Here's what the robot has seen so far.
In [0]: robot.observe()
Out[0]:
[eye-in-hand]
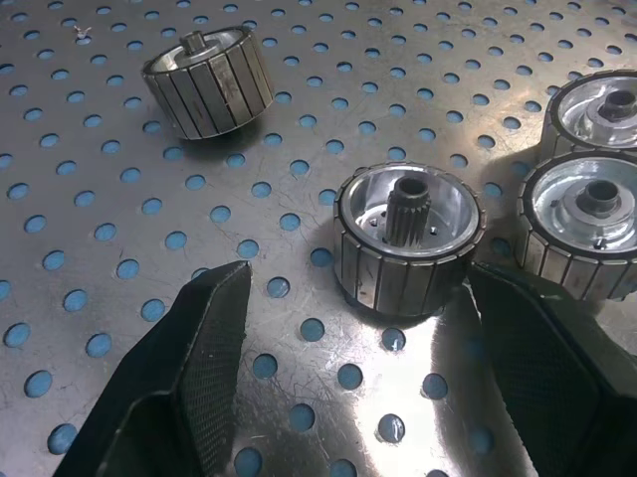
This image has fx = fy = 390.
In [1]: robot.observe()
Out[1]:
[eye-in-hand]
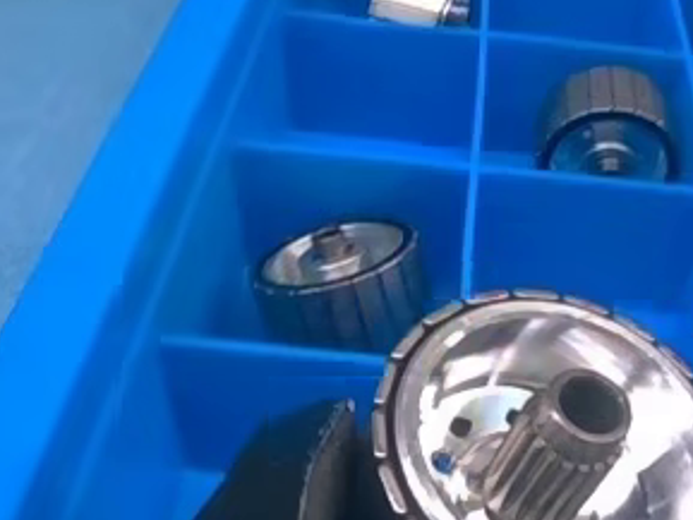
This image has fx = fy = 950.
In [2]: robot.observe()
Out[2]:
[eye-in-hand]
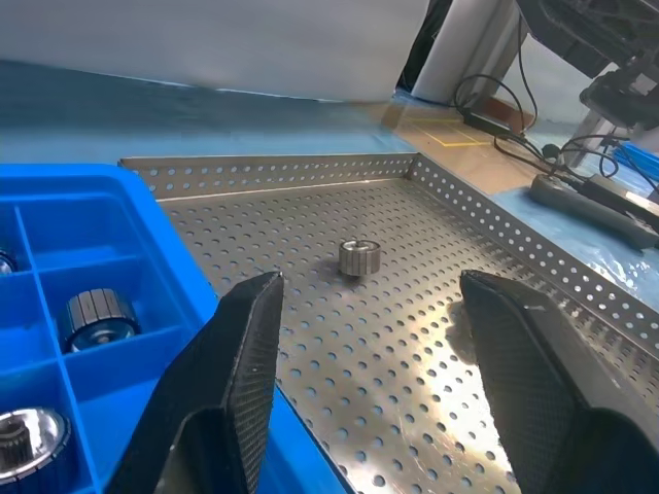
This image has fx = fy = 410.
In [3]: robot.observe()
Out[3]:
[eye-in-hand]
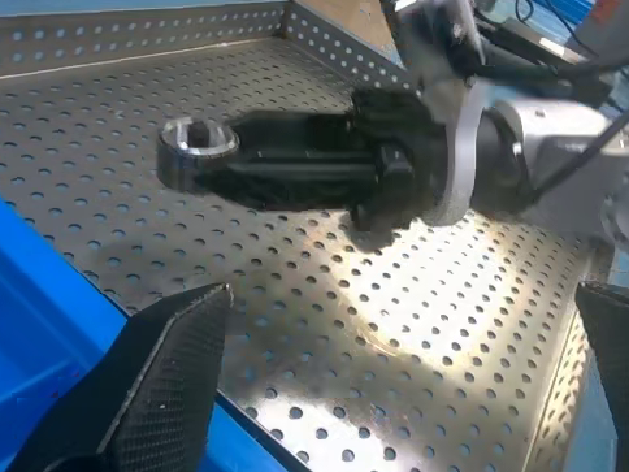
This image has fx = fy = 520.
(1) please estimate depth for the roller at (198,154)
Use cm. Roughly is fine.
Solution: It's about 20 cm away.
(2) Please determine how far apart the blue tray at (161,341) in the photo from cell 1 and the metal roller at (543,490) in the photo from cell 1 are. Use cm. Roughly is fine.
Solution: Looks like 8 cm.
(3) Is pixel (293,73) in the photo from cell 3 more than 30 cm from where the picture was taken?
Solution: Yes
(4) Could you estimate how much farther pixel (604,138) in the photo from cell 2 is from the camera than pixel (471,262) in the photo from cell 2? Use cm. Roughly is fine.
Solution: Approximately 41 cm.
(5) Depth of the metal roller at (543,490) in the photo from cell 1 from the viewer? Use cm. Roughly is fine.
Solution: 9 cm.
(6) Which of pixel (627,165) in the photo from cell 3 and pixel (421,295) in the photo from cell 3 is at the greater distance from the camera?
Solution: Looks like pixel (421,295) in the photo from cell 3.
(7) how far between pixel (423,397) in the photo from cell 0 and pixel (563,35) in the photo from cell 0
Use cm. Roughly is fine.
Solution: It comes to 17 cm.
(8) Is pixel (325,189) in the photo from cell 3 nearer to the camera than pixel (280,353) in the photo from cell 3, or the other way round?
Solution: Pixel (325,189) in the photo from cell 3 is closer.
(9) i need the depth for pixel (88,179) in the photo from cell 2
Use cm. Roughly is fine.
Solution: Maybe 24 cm.
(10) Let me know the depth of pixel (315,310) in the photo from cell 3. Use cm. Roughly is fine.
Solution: Approximately 28 cm.
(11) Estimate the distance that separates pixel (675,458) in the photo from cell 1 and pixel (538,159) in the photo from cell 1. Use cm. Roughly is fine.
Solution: Looks like 14 cm.
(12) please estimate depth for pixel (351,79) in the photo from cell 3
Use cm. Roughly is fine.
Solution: Close to 53 cm.
